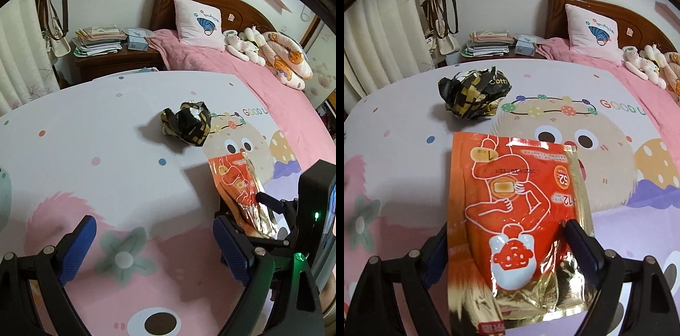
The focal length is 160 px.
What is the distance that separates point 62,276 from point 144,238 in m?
0.123

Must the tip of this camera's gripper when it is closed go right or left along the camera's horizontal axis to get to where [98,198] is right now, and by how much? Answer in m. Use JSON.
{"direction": "left", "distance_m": 0.072}

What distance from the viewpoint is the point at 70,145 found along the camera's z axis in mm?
196

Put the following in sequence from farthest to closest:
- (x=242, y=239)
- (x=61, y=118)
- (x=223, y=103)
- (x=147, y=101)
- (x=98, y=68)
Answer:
(x=98, y=68) → (x=223, y=103) → (x=147, y=101) → (x=61, y=118) → (x=242, y=239)

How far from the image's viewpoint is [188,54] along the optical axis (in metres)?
0.662

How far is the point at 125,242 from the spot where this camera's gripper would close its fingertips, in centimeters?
6.8

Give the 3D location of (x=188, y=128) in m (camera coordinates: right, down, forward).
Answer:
(0.027, -0.051, 0.198)

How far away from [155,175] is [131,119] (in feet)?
0.329

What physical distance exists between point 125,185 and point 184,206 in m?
0.081

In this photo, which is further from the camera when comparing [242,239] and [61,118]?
[61,118]

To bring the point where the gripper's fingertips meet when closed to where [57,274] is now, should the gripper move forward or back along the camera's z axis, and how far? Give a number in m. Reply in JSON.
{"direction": "back", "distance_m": 0.077}

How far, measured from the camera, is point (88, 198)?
17.4 centimetres

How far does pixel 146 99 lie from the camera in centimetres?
26.4

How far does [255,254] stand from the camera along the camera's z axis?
0.069m

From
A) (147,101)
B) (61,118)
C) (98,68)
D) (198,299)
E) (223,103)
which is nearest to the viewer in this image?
(198,299)

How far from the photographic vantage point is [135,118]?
240mm

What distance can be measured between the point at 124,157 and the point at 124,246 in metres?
0.114

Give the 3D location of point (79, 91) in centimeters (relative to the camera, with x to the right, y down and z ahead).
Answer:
(-16.3, -14.7, 24.2)

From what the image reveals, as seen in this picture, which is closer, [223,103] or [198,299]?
[198,299]

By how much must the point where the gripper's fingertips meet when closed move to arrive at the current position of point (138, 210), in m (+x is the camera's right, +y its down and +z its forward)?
(-0.023, 0.011, 0.056)

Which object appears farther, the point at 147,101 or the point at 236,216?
the point at 147,101

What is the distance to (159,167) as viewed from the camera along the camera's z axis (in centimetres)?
21.4

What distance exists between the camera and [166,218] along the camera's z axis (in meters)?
0.188

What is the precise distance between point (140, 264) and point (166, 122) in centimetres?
18.7

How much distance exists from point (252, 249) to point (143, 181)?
0.501 ft

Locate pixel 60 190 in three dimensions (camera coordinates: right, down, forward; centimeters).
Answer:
(-13.7, 2.8, 16.8)

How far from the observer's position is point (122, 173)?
0.198 m
